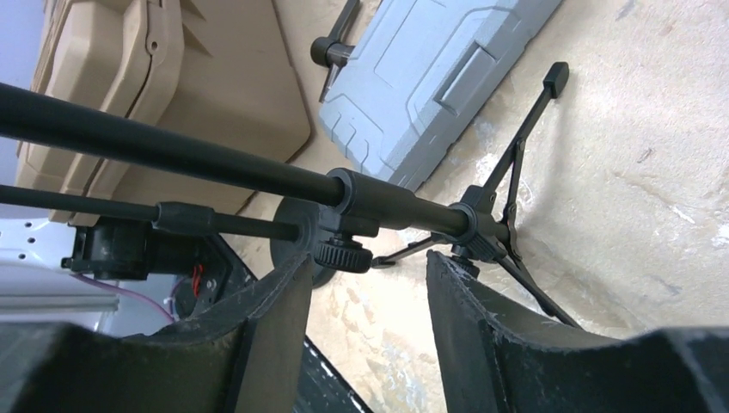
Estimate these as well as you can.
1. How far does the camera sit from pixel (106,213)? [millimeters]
Its depth is about 253 mm.
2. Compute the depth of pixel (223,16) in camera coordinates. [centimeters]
Estimated at 37.9 cm.
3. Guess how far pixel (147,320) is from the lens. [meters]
The camera is 0.635 m from pixel (147,320).
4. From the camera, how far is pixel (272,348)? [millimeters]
About 90 mm from the camera.
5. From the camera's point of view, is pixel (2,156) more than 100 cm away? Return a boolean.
false
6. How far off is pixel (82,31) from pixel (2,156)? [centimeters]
Roughly 51.7 cm in a straight line.
